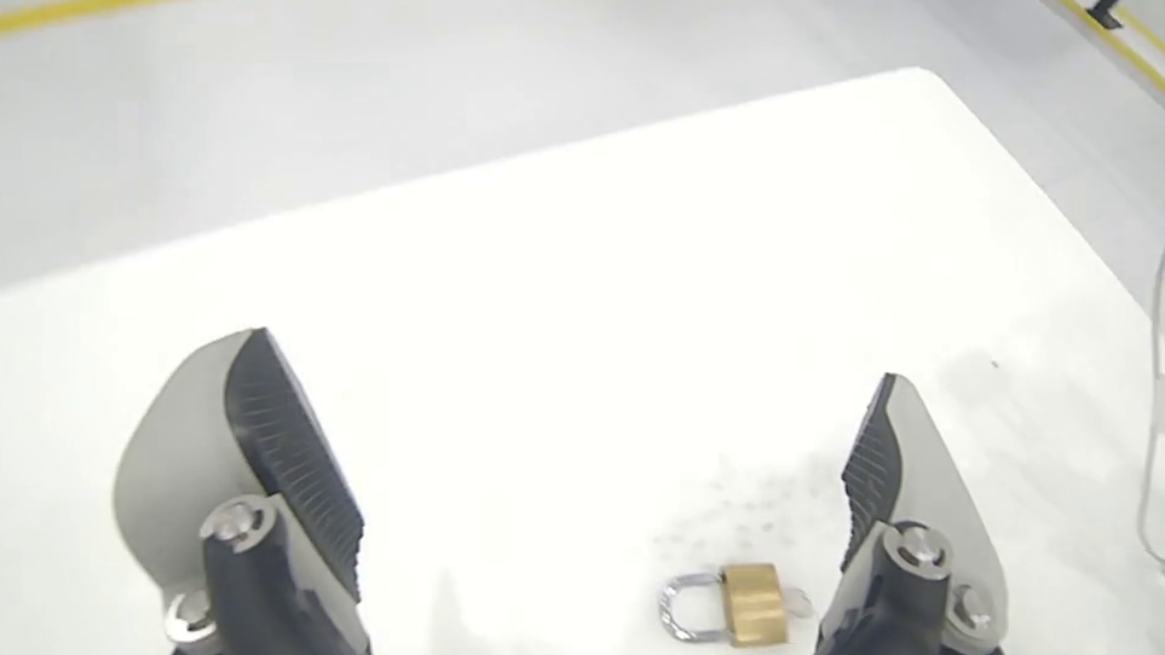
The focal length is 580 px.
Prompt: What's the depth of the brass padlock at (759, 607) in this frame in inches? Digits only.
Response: 13.1

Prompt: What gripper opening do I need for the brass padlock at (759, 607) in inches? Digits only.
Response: 1.7

